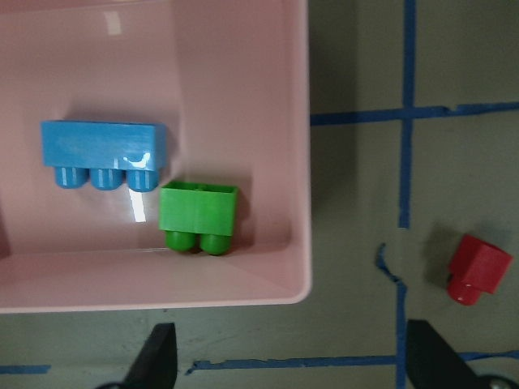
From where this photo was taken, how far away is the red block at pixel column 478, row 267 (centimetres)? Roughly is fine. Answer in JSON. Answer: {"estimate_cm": 32}
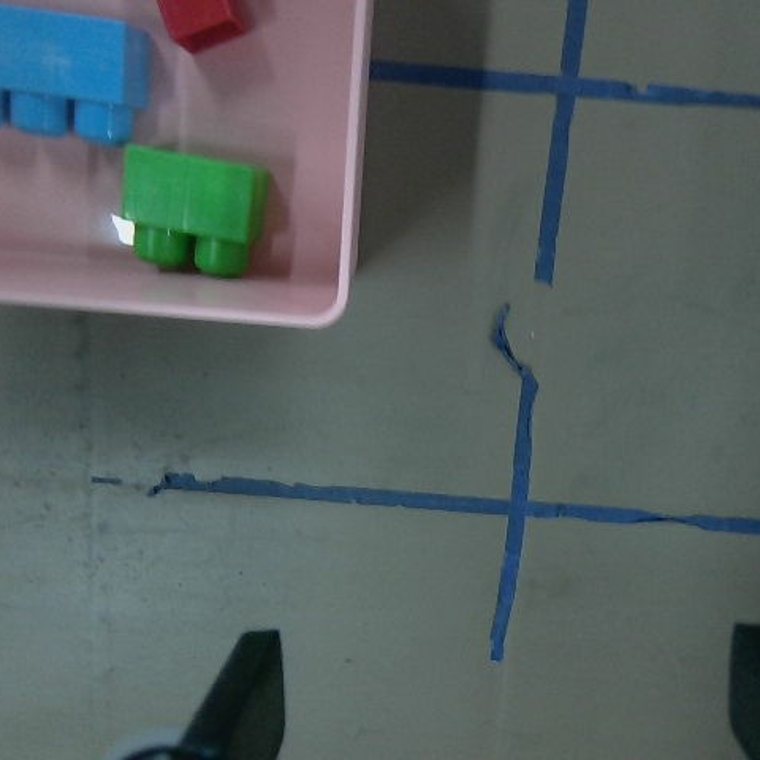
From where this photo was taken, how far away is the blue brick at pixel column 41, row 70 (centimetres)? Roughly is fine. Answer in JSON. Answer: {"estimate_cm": 35}
